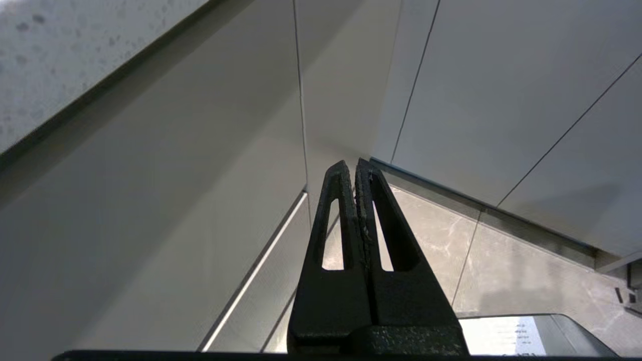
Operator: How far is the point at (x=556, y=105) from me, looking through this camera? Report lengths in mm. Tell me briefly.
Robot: The estimated depth of the point at (x=556, y=105) from the camera is 607mm.
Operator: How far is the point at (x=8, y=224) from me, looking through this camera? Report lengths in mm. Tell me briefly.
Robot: The estimated depth of the point at (x=8, y=224) from the camera is 140mm.
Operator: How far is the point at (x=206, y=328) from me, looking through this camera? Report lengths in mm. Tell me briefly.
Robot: The estimated depth of the point at (x=206, y=328) from the camera is 385mm.
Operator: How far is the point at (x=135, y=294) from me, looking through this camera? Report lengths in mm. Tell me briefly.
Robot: The estimated depth of the point at (x=135, y=294) from the camera is 238mm.
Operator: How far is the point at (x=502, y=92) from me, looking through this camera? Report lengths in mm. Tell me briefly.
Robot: The estimated depth of the point at (x=502, y=92) from the camera is 639mm.
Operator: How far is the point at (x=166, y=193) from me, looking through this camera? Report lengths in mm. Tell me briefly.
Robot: The estimated depth of the point at (x=166, y=193) from the camera is 225mm.
